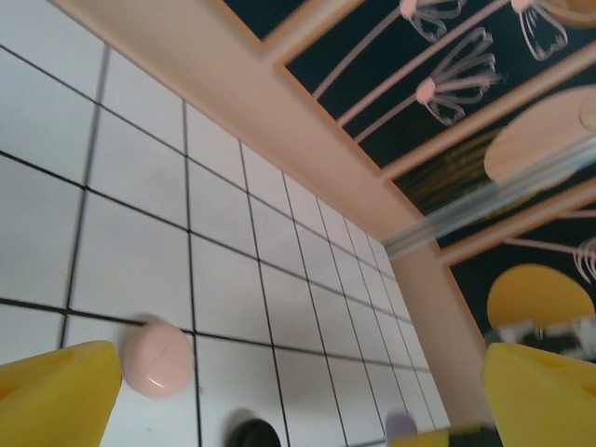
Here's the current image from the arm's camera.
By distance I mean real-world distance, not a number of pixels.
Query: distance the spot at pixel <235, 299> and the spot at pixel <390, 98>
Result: 15.7 inches
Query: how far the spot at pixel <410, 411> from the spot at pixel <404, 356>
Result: 4.2 inches
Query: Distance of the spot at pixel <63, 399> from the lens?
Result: 2.9 inches
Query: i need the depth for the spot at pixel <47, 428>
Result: 2.7 inches
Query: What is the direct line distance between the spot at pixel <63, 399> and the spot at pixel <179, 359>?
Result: 7.4 inches
